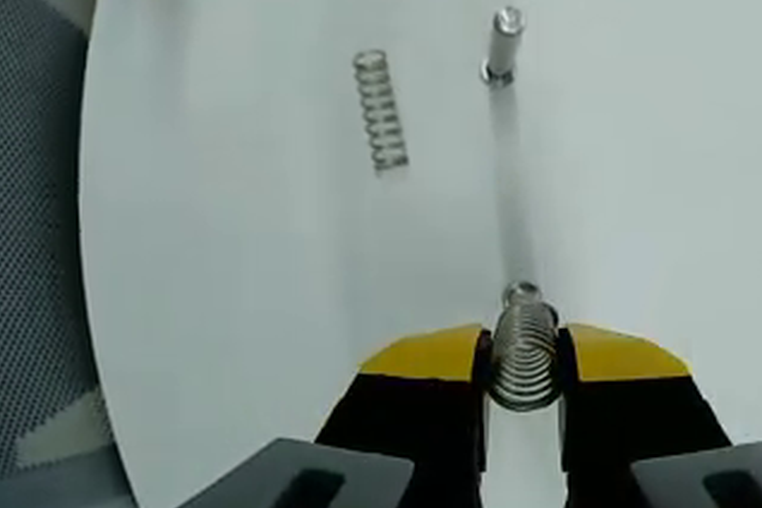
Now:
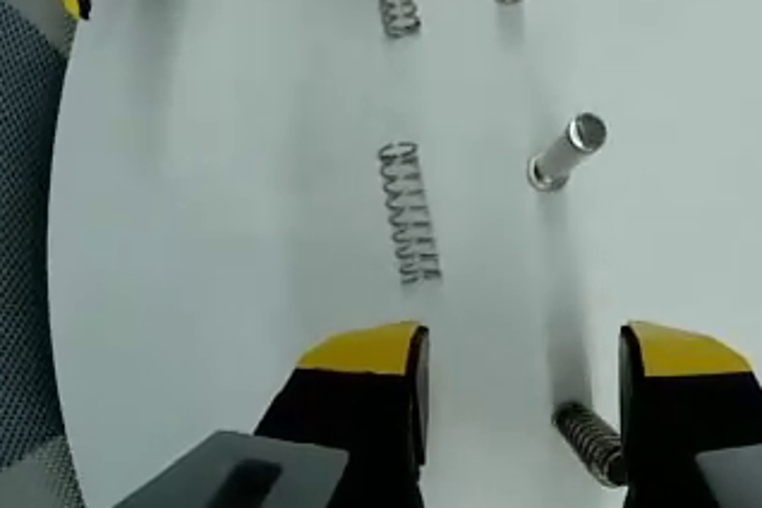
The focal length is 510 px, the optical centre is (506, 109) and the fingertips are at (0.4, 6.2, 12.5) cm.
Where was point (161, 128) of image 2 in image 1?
[178, 66]
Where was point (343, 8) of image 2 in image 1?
out of view
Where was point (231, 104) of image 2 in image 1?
[234, 38]
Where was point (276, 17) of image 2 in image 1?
out of view
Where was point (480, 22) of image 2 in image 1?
out of view
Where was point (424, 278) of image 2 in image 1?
[394, 165]
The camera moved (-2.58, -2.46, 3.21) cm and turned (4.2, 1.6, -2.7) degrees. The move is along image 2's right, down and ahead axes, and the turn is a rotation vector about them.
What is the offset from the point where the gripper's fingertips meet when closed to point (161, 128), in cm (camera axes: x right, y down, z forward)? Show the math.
Match in image 1: (178, 66)
Lens distortion: too large to triangulate
Depth by eye ≈ 18.1 cm
Right of the camera ≈ -14.7 cm
Down from the camera ≈ 0.8 cm
Offset = (right, down, depth) - fingertips = (-14.7, 0.8, 18.1) - (0.4, 6.2, 12.5) = (-15.1, -5.4, 5.6) cm
Between the fingers? no
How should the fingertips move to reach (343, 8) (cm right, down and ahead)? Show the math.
Match in image 1: out of view, so can't triangulate
Depth by eye ≈ 21.1 cm
Right of the camera ≈ -7.1 cm
Down from the camera ≈ -4.4 cm
Offset = (right, down, depth) - fingertips = (-7.1, -4.4, 21.1) - (0.4, 6.2, 12.5) = (-7.5, -10.6, 8.6) cm
Between the fingers? no
